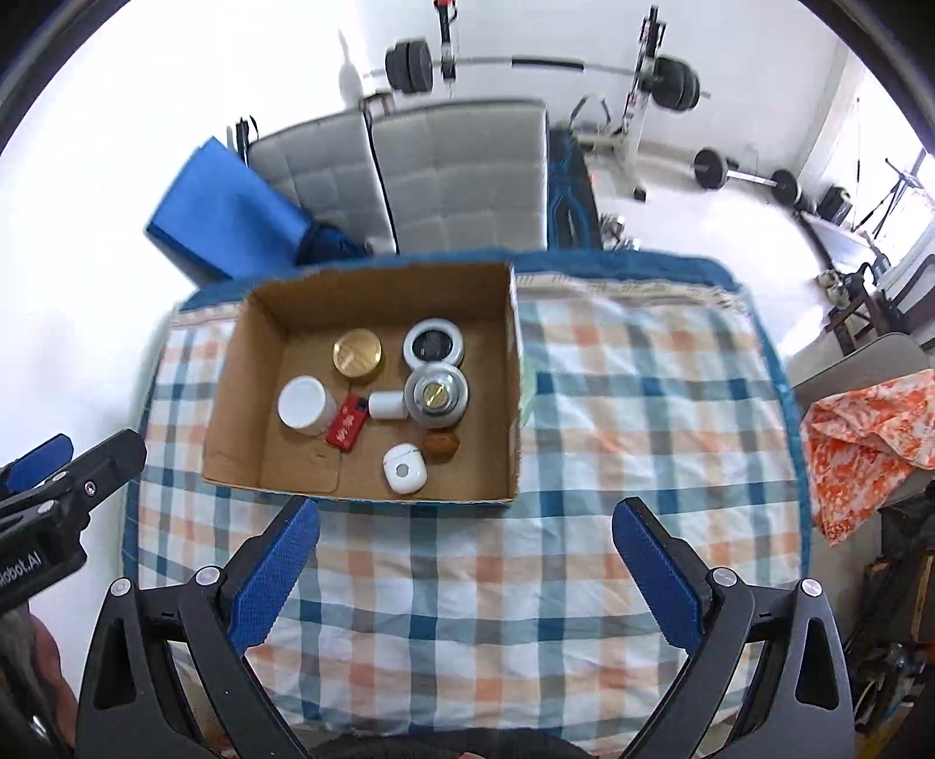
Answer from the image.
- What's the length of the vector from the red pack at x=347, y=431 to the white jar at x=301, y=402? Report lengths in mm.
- Roughly 68mm
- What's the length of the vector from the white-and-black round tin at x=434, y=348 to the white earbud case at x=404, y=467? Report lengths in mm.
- Roughly 146mm
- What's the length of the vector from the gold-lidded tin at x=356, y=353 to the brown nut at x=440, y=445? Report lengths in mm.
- Roughly 163mm
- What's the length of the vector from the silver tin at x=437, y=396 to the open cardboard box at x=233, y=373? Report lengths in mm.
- Roughly 258mm
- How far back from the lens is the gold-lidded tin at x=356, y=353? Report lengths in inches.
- Roughly 17.5in
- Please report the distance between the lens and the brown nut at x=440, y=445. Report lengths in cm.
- Roughly 39.0cm
